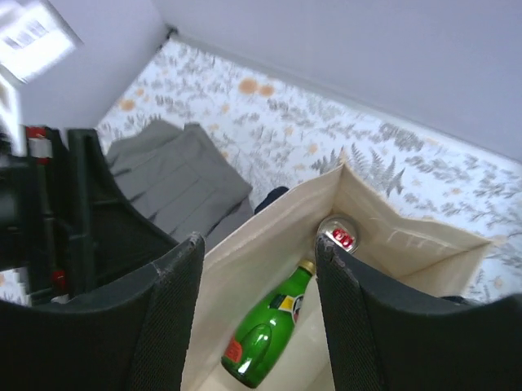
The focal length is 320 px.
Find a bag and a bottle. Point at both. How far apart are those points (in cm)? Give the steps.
Bag: at (383, 232), depth ≈ 30.0 cm
Bottle: at (272, 338), depth ≈ 41.8 cm
Gap in the image plane ≈ 18.2 cm
Depth gap = 41.8 - 30.0 = 11.8 cm
Total distance = sqrt(gap in the image plane^2 + depth gap^2) = sqrt(18.2^2 + 11.8^2) = 21.7 cm
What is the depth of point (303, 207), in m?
0.304
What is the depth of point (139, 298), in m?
0.075
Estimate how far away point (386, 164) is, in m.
0.547
